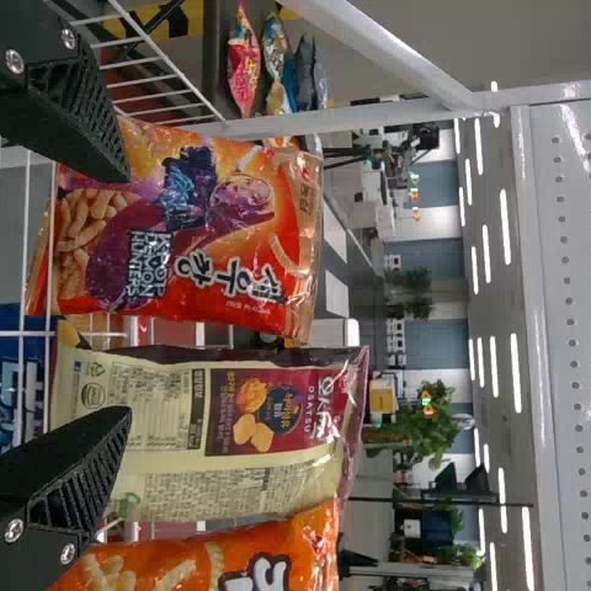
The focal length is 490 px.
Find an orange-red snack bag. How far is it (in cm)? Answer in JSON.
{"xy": [273, 554], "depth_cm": 35.9}
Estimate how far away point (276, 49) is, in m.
1.520
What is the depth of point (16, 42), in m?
0.102
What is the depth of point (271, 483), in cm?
36.7
